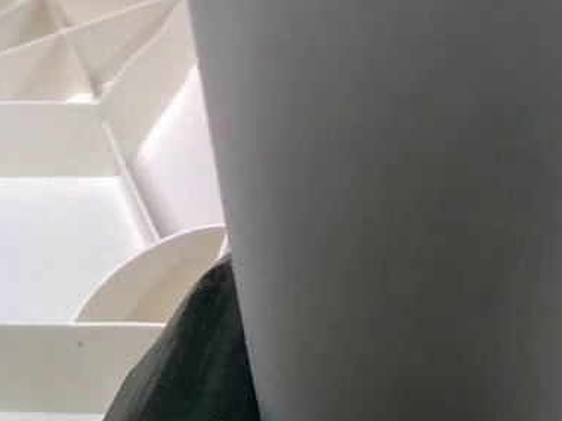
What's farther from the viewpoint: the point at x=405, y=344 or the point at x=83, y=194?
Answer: The point at x=83, y=194.
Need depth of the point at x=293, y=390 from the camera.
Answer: Roughly 2.2 inches.
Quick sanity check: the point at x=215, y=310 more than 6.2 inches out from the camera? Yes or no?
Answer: No
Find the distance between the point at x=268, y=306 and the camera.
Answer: The point at x=268, y=306 sits about 2.2 inches away.
